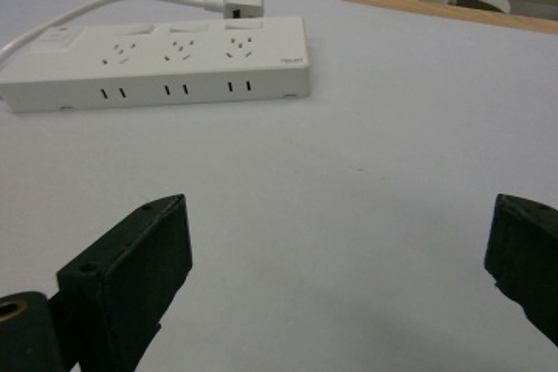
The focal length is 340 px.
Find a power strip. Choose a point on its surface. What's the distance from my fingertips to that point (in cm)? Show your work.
Where the fingertips would meet: at (334, 211), depth: about 11.2 cm
Power strip: at (220, 59), depth: about 23.4 cm
Ahead = object depth - fingertip depth = 23.4 - 11.2 = 12.2 cm
Right of the fingertips: about -6.9 cm
Down from the fingertips: about -9.7 cm
Total distance = sqrt(ahead^2 + right^2 + down^2) = sqrt(12.2^2 + (-6.9)^2 + (-9.7)^2) = 17.0 cm
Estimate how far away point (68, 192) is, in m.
0.19
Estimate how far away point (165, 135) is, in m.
0.22
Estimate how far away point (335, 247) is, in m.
0.16
